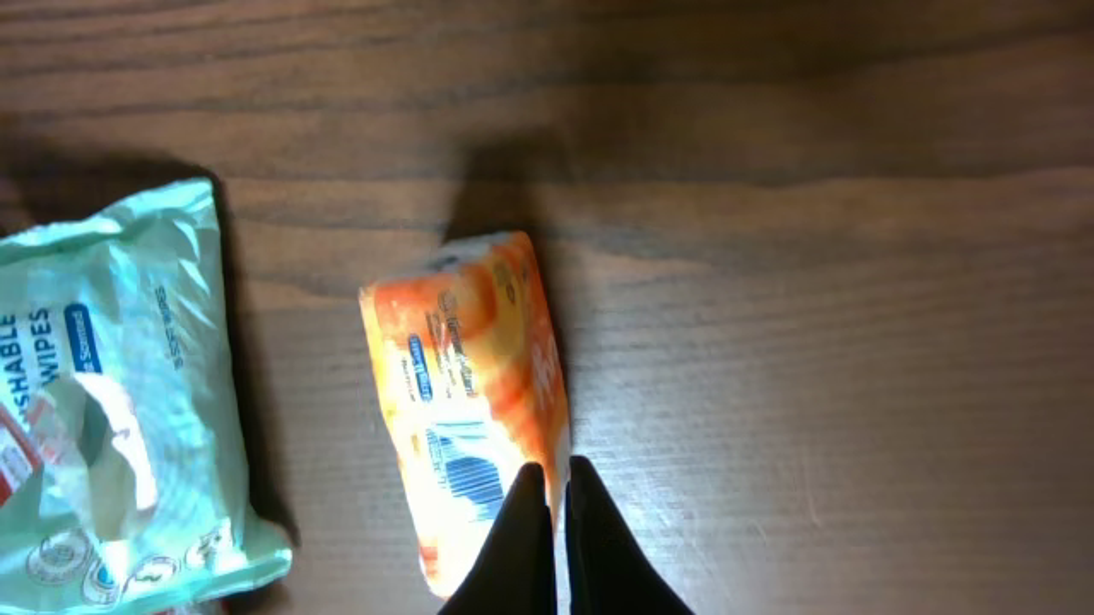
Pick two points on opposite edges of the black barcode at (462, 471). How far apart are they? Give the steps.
Physical size ≈ 1.2 cm
Opposite edges: (438, 478), (492, 464)
Apparent size = √((492 − 438)² + (478 − 464)²) = 56 px
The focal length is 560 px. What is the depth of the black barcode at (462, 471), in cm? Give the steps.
Depth = focal length × physical size / apparent size = 560 × 1.2 / 56 = 12.0 cm
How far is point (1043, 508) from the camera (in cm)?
15.6
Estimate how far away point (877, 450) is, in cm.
15.7
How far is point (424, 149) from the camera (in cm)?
15.0
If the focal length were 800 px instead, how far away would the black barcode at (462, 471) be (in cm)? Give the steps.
Depth = focal length × physical size / apparent size = 800 × 1.2 / 56 = 17.1 cm
